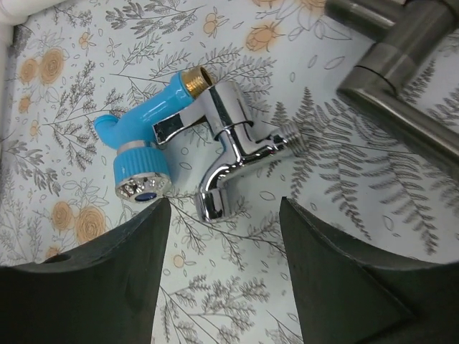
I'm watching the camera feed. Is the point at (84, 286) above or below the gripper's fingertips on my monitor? Below
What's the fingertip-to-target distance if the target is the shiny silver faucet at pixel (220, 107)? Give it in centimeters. Approx. 6.2 cm
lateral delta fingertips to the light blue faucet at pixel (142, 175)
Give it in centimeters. Left: 5.4 cm
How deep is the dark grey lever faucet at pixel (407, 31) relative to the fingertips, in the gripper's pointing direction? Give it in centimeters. Approx. 5.6 cm
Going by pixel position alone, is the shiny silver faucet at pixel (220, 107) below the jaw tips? No
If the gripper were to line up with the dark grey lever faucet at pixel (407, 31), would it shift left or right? Right
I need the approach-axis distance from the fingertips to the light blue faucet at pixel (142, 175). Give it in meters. Approx. 0.035 m
